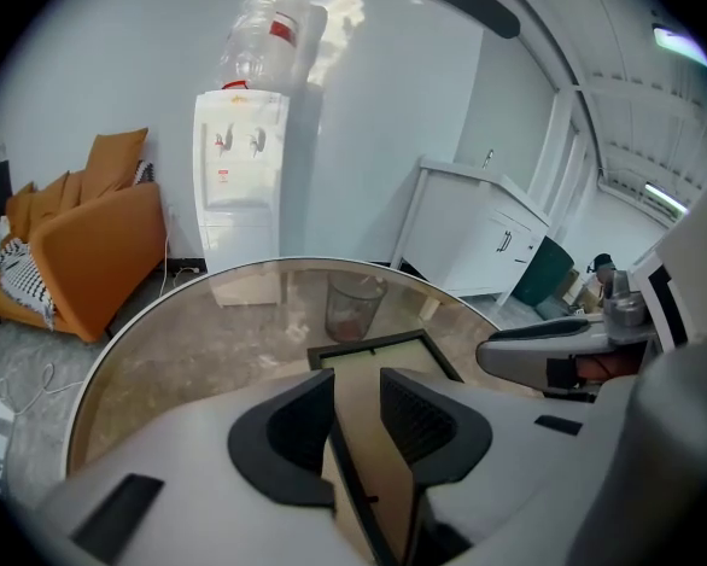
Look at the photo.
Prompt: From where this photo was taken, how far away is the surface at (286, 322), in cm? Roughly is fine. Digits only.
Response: 38

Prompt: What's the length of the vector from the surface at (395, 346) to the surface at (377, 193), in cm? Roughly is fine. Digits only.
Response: 97

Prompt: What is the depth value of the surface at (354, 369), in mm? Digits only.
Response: 175

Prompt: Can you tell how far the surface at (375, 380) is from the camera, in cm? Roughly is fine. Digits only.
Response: 17

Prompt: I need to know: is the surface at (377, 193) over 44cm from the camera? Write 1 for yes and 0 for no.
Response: 1

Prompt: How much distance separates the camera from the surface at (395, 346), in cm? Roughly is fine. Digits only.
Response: 21

